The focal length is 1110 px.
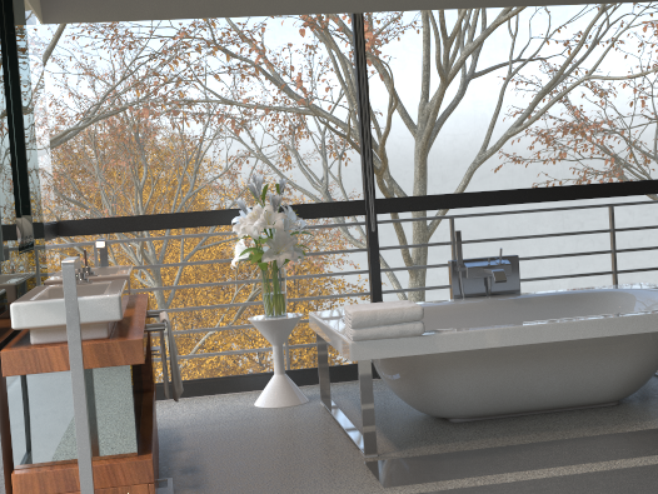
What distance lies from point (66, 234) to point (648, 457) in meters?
3.53

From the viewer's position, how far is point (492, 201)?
6745 millimetres

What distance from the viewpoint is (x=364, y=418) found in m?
4.73

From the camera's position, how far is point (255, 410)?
5.97 meters

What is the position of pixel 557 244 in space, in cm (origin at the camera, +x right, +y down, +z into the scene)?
(174, -2, 840)

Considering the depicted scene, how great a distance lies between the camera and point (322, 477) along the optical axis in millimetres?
4474

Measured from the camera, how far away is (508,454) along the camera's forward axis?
460cm

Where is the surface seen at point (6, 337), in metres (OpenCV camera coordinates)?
(-1.11, 0.31, 3.89)

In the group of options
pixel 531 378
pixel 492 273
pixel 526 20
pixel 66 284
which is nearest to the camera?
pixel 66 284

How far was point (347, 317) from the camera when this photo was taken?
490cm

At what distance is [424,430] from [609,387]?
0.92m

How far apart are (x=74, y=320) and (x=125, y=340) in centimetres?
23

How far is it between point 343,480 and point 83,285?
1.27 meters

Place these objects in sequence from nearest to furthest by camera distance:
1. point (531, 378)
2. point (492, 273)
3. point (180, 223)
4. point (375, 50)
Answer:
point (531, 378) < point (492, 273) < point (180, 223) < point (375, 50)

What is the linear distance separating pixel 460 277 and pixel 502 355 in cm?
116

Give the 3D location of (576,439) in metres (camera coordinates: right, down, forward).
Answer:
(1.07, 0.84, 4.77)

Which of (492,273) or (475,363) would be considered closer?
(475,363)

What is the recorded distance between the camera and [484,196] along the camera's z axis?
6.74 metres

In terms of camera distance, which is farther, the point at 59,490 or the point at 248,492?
the point at 248,492

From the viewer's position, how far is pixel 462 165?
8.29m

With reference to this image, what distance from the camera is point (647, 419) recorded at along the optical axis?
16.5 feet

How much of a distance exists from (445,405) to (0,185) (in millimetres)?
2319

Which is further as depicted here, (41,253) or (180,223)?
(180,223)
